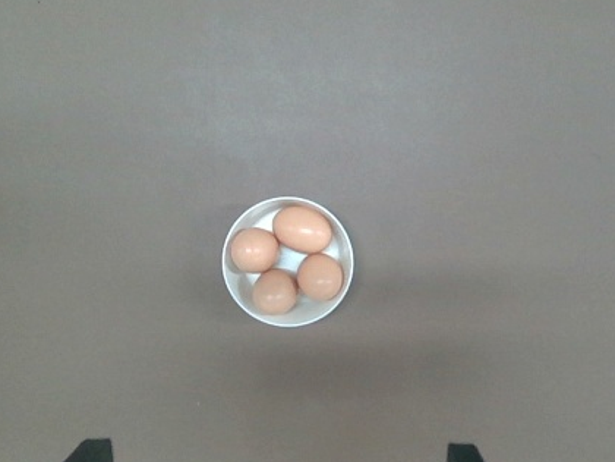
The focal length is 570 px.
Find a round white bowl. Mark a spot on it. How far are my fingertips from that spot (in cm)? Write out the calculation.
Where the fingertips would meet: at (285, 456), depth ~ 16.4 cm
Round white bowl: at (229, 270), depth ~ 52.1 cm
Forward = object depth - fingertip depth = 52.1 - 16.4 = 35.7 cm
Right of the fingertips ~ -7.5 cm
Down from the fingertips ~ -4.1 cm
Distance = sqrt(forward**2 + right**2 + down**2) = sqrt(35.7**2 + (-7.5)**2 + (-4.1)**2) = 36.7 cm
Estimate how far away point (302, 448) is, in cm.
58.8
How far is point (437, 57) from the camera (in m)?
0.534
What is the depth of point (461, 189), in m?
0.551
